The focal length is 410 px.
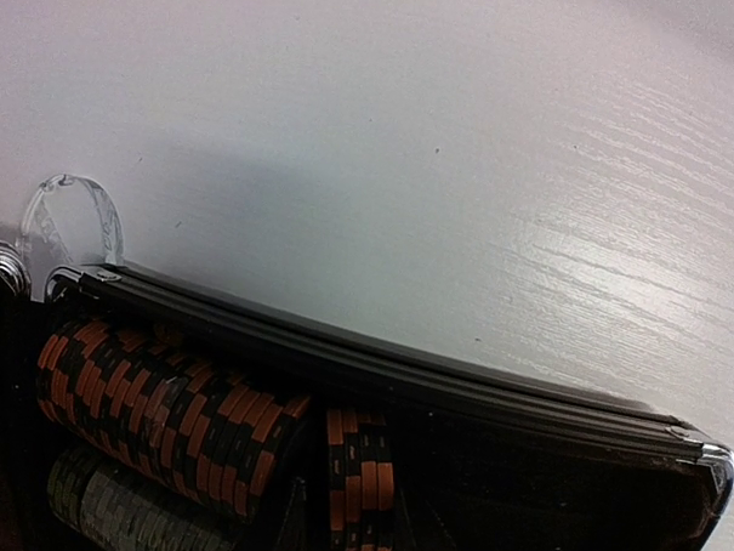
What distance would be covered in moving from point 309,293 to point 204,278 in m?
0.039

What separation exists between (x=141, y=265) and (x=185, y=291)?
2.4 cm

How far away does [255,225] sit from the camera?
0.130 metres

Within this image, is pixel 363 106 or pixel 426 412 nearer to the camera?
pixel 426 412

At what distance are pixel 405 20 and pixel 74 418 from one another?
15.9 centimetres

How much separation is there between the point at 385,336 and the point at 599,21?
0.419 feet

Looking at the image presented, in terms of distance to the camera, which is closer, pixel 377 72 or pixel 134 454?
pixel 134 454

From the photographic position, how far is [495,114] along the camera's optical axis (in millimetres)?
115

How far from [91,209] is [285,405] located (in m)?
0.122

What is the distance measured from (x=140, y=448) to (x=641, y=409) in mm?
149

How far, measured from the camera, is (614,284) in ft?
0.364

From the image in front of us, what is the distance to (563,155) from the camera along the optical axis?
0.366ft

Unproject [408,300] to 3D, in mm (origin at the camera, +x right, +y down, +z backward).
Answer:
(12, 7, -123)

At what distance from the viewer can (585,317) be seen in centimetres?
11.3

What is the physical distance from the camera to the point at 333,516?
76 millimetres

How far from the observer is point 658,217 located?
0.107 m

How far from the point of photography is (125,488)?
0.099 meters

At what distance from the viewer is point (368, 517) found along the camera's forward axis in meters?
0.077

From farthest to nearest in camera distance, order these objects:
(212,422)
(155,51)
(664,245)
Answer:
1. (155,51)
2. (664,245)
3. (212,422)

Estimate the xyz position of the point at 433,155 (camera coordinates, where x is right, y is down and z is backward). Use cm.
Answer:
(2.0, -3.5, -11.9)

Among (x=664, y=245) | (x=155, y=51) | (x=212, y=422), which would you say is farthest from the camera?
(x=155, y=51)

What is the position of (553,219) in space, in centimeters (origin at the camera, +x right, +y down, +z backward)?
(5.5, -1.7, -11.3)
